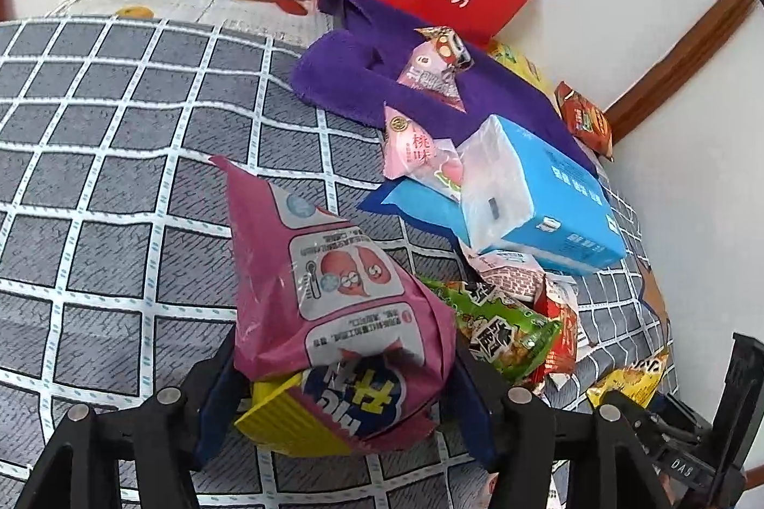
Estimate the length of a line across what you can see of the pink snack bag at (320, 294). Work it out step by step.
Real size ≈ 4.8 cm
Opposite edges: (267, 379), (361, 230)
Size in the image = √((361 - 267)² + (379 - 230)²) = 176 px
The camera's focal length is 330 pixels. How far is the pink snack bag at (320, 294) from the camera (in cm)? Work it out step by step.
Depth = focal length · real size / size in the image = 330 · 4.8 / 176 = 9.0 cm
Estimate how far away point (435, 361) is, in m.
0.085
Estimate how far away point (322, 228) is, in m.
0.091
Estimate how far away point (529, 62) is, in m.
0.428
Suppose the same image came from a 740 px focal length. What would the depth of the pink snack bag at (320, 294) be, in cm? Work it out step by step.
Depth = focal length · real size / size in the image = 740 · 4.8 / 176 = 20.2 cm
